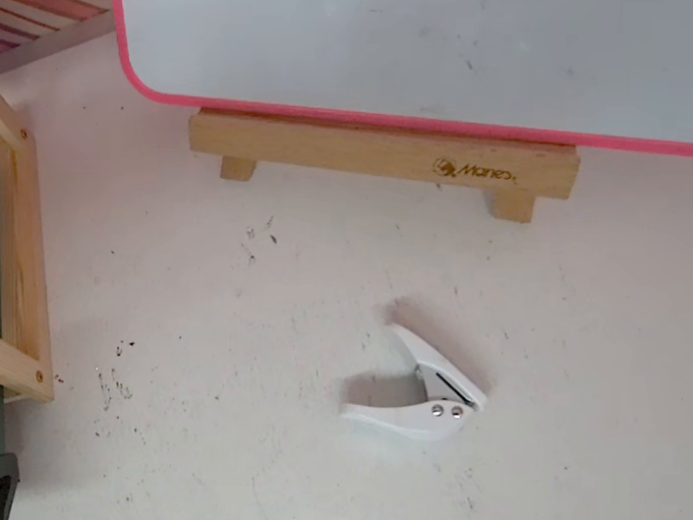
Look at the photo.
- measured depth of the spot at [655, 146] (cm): 36.4
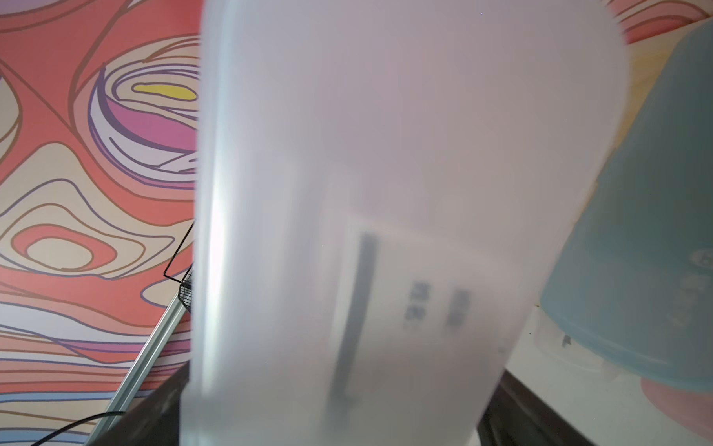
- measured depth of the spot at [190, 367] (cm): 8.1
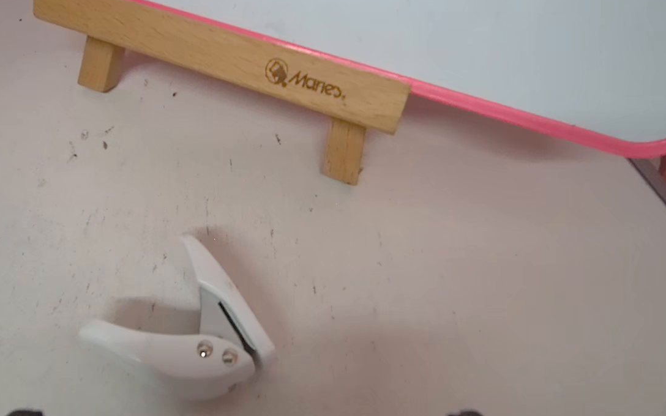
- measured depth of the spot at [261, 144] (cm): 23.1
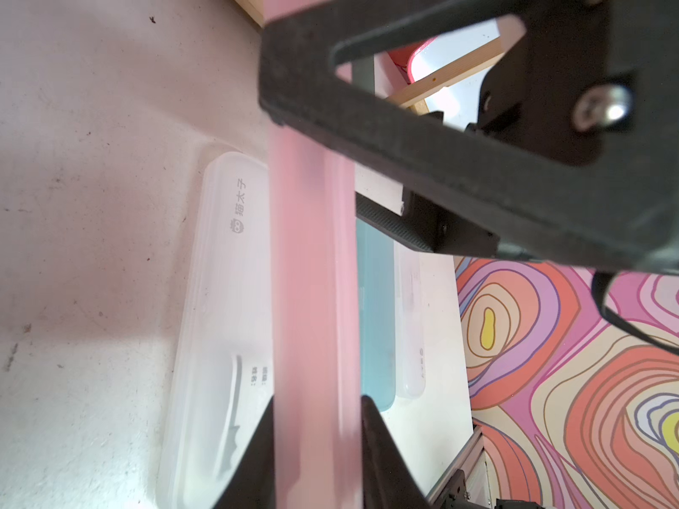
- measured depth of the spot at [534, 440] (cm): 64.3
